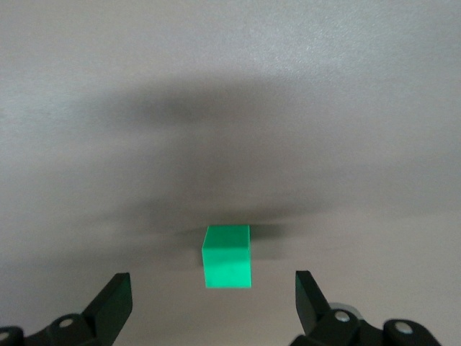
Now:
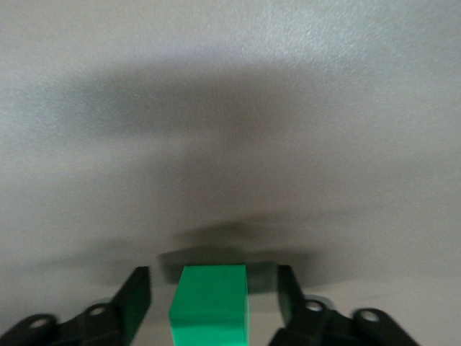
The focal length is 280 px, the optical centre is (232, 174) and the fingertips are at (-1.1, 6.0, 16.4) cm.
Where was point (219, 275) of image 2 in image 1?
[231, 229]
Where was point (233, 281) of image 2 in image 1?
[241, 233]
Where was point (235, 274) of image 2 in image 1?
[243, 230]
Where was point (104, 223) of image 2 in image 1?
[138, 191]
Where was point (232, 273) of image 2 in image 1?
[241, 229]
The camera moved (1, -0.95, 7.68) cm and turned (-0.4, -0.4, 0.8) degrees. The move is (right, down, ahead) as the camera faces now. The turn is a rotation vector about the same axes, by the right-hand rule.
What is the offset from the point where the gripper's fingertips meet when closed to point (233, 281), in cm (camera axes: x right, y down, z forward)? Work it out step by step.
Match in image 1: (241, 233)
Lens distortion: small
With the camera's turn undone = (241, 233) rotated by (0.4, 0.4, -0.8) degrees = (244, 231)
Parallax in y = 231 - 281 = -50 px
Pixels from centre = 231 - 174 = 57 px
Depth = (focal length * move down - pixels from centre * move ahead) / parallax = (280 * (-0.95) - 57 * 7.68) / (-50) = (-266 - 437.76) / (-50) = -703.76 / (-50) = 14.1 cm
Right of the camera = (x - centre x) * depth / focal length = (233 - 232) * 14.1 / 280 = 0.1 cm
Down from the camera = (y - centre y) * depth / focal length = (281 - 174) * 14.1 / 280 = 5.4 cm
Offset = (right, down, depth) - fingertips = (0.1, 5.4, 14.1) - (-1.1, 6.0, 16.4) = (1.2, -0.6, -2.3) cm
If I closed now, would that point be between the fingertips? yes
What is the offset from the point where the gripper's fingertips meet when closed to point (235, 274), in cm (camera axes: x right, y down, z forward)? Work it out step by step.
Match in image 1: (243, 230)
Lens distortion: small
With the camera's turn undone = (243, 230) rotated by (0.4, 0.4, -0.8) degrees = (246, 228)
Parallax in y = 228 - 274 = -46 px
Pixels from centre = 228 - 174 = 54 px
Depth = (focal length * move down - pixels from centre * move ahead) / parallax = (280 * (-0.95) - 54 * 7.68) / (-46) = (-266 - 414.72) / (-46) = -680.72 / (-46) = 14.8 cm
Right of the camera = (x - centre x) * depth / focal length = (235 - 232) * 14.8 / 280 = 0.2 cm
Down from the camera = (y - centre y) * depth / focal length = (274 - 174) * 14.8 / 280 = 5.3 cm
Offset = (right, down, depth) - fingertips = (0.2, 5.3, 14.8) - (-1.1, 6.0, 16.4) = (1.3, -0.7, -1.6) cm
If I closed now, would that point be between the fingertips? yes
